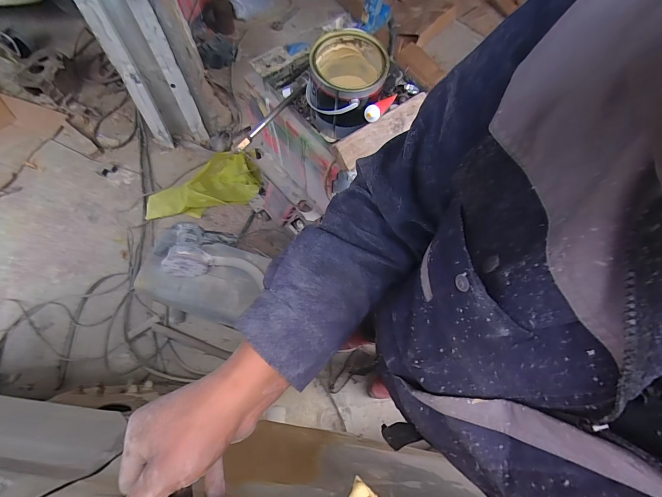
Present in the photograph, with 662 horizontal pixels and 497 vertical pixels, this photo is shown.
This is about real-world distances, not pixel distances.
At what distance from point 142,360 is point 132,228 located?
0.657 meters

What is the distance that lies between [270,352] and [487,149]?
0.754ft

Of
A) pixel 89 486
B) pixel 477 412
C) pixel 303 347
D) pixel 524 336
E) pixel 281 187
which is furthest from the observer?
pixel 281 187

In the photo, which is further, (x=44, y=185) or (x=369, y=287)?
(x=44, y=185)

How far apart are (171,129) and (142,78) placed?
11.62 inches

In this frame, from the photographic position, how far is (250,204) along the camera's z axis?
164.1 centimetres

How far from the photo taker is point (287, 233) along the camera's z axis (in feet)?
5.342

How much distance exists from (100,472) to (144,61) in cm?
160.7

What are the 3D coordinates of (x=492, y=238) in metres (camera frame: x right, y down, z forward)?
(0.119, -0.007, 0.244)

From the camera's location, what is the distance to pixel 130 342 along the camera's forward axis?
1.376m

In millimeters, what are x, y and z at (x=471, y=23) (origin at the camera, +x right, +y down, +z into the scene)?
(984, -1570, 2311)

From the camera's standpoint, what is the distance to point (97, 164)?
179.0cm

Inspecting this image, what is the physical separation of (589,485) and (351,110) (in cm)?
66.6

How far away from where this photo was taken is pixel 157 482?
245mm

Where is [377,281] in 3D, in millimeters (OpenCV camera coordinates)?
(48, 34, 340)

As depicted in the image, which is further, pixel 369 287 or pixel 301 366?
pixel 369 287

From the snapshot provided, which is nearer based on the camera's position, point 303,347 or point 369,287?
point 303,347

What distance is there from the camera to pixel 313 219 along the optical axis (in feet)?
3.327

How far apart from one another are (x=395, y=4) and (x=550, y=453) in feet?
8.402

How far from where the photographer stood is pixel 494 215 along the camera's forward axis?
24.1cm

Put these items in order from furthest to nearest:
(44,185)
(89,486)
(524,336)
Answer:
(44,185)
(89,486)
(524,336)

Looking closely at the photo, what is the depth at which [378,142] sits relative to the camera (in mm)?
738

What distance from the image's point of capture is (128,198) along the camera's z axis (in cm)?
171.6
